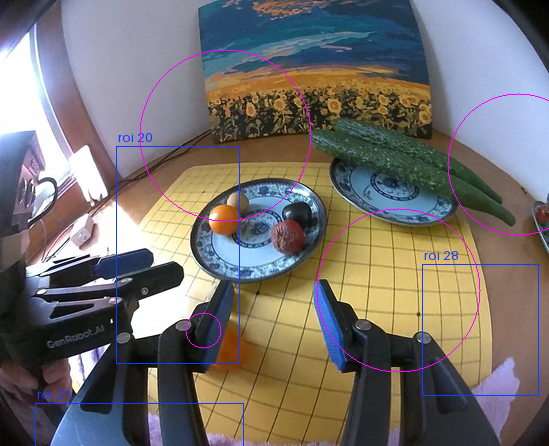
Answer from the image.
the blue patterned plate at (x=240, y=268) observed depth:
195 mm
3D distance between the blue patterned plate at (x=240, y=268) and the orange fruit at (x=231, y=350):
85 mm
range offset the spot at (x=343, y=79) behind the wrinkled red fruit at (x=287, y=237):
141 mm
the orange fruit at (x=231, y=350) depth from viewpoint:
124 mm
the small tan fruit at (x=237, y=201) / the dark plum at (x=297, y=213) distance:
72 mm
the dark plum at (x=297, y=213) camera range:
203 mm
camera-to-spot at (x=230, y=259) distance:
206 mm
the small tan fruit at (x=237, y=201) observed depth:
233 mm
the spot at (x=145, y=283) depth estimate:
111 mm
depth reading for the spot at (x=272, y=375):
130 mm
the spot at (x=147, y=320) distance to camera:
174 mm
